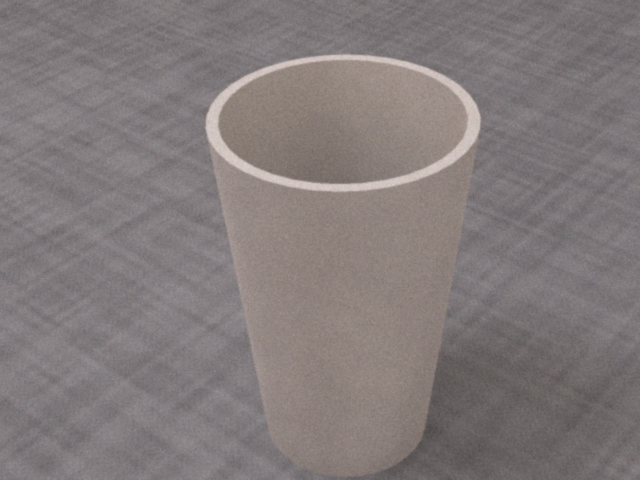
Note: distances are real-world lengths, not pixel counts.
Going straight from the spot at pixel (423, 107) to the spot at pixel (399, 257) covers five centimetres.
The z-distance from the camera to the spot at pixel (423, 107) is thirty centimetres.
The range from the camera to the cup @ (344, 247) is twenty-six centimetres.
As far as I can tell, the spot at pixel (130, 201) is forty-three centimetres from the camera.
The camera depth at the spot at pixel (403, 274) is twenty-seven centimetres.
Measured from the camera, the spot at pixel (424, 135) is thirty centimetres away.
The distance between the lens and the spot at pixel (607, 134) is forty-seven centimetres.
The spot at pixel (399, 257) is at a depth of twenty-seven centimetres.
